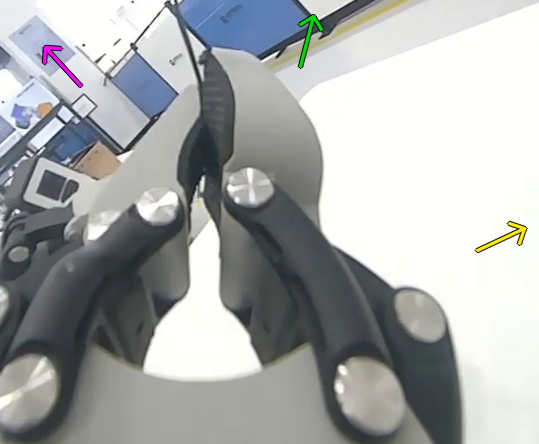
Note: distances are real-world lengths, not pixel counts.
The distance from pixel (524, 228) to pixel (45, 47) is 515 centimeters.
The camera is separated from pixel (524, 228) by 31 centimeters.
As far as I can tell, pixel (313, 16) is 308 centimeters from the camera.
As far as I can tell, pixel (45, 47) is 434 centimeters from the camera.
